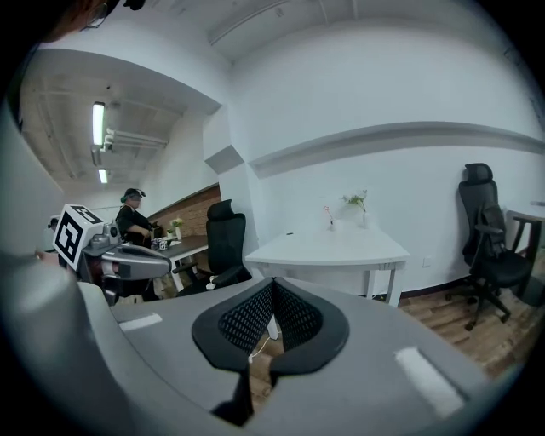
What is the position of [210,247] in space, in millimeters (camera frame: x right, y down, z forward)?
(-625, 311, 1178)

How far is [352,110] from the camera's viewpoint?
2.285ft

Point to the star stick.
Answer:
(328,212)

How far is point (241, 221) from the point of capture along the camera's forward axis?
1.051 meters

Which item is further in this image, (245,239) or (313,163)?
(245,239)

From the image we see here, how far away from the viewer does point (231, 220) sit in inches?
43.33

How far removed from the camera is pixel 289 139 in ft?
3.102

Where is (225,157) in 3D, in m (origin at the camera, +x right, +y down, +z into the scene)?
(-0.463, -0.560, 1.116)

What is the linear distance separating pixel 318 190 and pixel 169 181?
8.813 feet

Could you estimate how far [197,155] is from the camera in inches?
62.87

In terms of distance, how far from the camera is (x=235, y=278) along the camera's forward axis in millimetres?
775

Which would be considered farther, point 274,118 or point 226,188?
point 226,188

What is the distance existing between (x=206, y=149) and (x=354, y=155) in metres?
1.381

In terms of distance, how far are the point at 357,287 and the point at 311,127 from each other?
4.642 ft

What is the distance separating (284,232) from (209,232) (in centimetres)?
74.7

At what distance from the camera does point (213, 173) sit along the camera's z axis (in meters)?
1.458

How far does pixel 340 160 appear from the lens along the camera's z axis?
36.85 inches

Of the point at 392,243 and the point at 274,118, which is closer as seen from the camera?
the point at 392,243
